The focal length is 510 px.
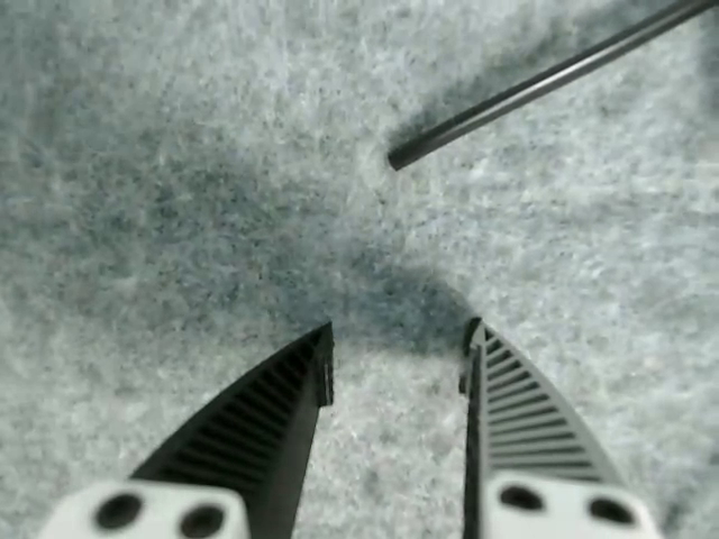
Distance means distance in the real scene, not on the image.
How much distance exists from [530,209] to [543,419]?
4.8cm

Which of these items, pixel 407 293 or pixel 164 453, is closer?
pixel 164 453

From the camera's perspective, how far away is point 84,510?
7.0 cm

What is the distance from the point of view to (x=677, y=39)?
10.5 cm

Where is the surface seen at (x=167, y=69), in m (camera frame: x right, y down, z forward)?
(-0.042, -0.044, 0.111)

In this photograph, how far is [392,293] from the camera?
121 mm

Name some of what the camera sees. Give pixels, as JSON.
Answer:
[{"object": "thin glossy black cable", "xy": [538, 85]}]

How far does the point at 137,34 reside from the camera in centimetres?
11.0

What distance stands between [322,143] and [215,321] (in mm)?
50

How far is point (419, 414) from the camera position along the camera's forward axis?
0.421 ft

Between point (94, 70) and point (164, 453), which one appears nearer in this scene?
point (164, 453)

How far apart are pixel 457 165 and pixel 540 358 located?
0.166ft

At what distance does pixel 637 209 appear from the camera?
4.49 inches

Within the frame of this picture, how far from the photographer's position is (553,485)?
74 millimetres

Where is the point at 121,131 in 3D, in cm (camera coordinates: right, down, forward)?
(-5.3, -3.1, 11.5)

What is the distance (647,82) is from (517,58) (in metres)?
0.03

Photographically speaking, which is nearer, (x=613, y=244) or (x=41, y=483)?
(x=613, y=244)

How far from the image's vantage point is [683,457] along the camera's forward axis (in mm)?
128
